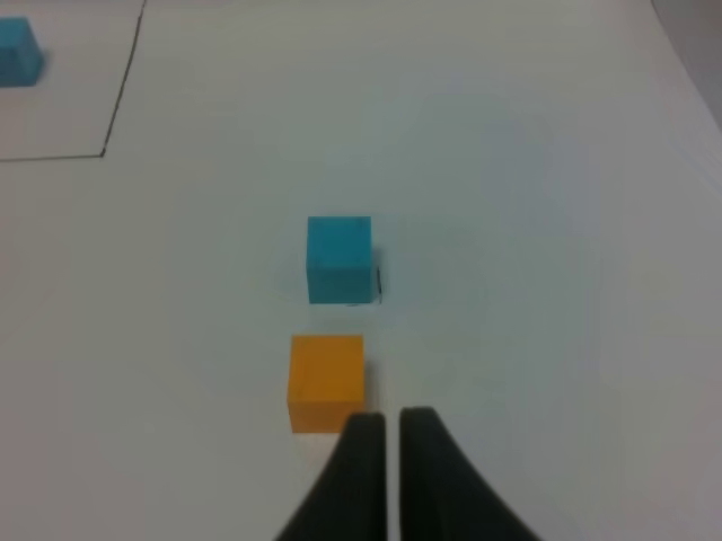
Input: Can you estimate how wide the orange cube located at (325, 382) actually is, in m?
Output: Roughly 0.041 metres
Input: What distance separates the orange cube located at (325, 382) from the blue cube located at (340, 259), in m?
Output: Roughly 0.084 metres
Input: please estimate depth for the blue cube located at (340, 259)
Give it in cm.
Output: Roughly 41.6 centimetres
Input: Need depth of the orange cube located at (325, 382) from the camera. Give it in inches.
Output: Roughly 14.4 inches
